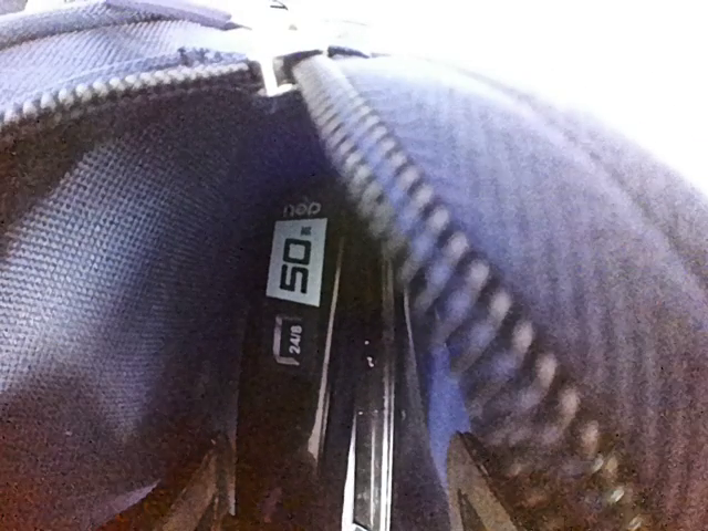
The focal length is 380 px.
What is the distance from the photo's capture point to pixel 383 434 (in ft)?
0.340

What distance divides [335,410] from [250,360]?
29 millimetres

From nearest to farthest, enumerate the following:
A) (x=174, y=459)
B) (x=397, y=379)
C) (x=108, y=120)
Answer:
(x=108, y=120)
(x=174, y=459)
(x=397, y=379)

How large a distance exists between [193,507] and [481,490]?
0.064 m

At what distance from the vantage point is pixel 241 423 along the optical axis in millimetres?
101

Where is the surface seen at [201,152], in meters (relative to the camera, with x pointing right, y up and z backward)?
(-0.033, 0.025, -0.082)

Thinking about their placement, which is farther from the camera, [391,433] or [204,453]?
[391,433]

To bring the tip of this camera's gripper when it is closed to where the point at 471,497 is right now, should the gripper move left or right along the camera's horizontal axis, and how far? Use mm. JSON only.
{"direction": "right", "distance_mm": 30}

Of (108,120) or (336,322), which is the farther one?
(336,322)

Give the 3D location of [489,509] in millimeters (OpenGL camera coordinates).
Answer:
(31, -53, -64)

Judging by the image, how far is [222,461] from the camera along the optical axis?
0.280 ft

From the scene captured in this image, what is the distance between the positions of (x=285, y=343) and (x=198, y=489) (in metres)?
0.048

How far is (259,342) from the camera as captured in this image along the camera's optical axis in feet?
0.352

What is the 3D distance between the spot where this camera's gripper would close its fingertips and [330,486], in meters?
0.012

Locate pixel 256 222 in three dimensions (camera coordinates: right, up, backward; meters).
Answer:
(-0.025, 0.010, -0.105)

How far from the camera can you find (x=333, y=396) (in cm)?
9.9

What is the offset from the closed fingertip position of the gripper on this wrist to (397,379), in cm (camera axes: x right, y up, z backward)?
(1.6, 1.5, -1.6)

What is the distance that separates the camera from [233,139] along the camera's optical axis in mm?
89

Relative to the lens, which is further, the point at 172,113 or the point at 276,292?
the point at 276,292

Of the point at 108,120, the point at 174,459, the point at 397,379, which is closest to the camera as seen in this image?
the point at 108,120

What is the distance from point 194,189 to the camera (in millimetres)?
80

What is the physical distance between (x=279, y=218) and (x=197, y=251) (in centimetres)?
3.3

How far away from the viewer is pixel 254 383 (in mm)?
104

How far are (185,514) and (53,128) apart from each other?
0.079m

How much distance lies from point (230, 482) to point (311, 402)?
3.4 centimetres

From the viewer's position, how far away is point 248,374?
0.346ft
